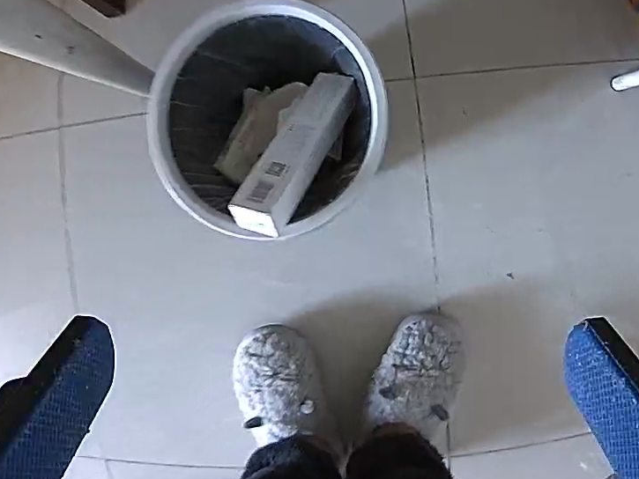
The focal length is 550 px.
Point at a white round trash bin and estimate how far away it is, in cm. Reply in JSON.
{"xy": [261, 43], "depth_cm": 63.2}
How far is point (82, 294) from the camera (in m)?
0.838
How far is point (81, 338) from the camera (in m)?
0.094
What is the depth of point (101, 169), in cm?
84.9
